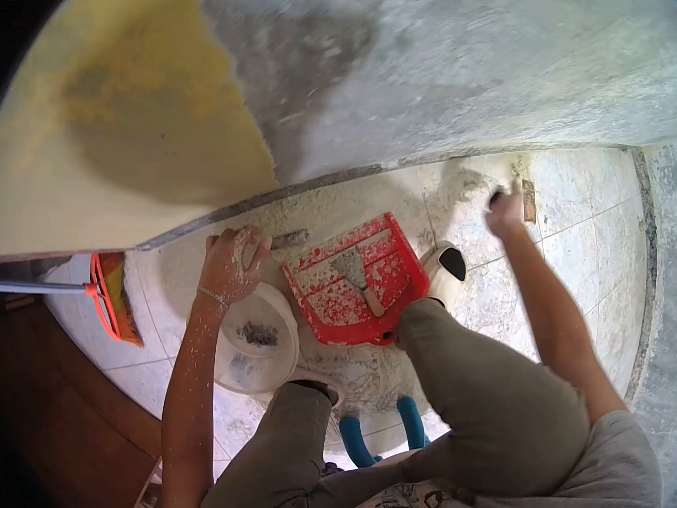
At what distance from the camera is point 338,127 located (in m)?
0.268

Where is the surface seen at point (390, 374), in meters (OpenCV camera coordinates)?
(0.130, 0.317, 0.623)

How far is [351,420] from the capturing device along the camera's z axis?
0.614m

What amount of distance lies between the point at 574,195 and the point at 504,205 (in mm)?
577

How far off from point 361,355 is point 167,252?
0.552 m

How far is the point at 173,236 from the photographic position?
51.2cm

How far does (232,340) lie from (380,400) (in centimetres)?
41.3

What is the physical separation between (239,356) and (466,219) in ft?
2.115

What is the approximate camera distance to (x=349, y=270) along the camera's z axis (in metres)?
0.591

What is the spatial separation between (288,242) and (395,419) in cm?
56.6

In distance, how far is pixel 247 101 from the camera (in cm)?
16.2

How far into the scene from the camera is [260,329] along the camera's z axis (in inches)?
21.21

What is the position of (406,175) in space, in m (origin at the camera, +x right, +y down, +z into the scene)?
(0.161, -0.191, 0.598)

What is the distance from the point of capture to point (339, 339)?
522 mm

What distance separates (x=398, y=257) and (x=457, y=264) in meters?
0.150

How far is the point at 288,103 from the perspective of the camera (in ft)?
0.610

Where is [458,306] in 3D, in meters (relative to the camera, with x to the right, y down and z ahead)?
(0.315, 0.142, 0.632)

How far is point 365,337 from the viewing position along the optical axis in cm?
52.5
